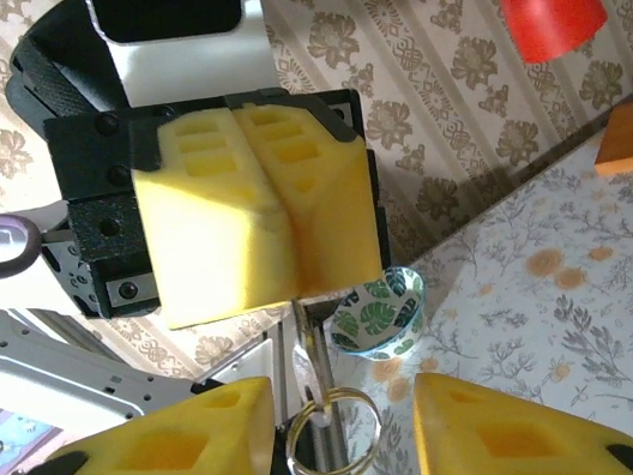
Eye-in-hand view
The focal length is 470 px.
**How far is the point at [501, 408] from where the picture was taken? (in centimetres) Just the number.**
7.3

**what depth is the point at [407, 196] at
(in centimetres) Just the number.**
68.5

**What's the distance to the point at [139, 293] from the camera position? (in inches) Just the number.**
6.2

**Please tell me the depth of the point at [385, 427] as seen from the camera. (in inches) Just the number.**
18.1

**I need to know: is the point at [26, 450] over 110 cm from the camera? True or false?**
False

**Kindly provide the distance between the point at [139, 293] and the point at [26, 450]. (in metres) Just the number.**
0.731

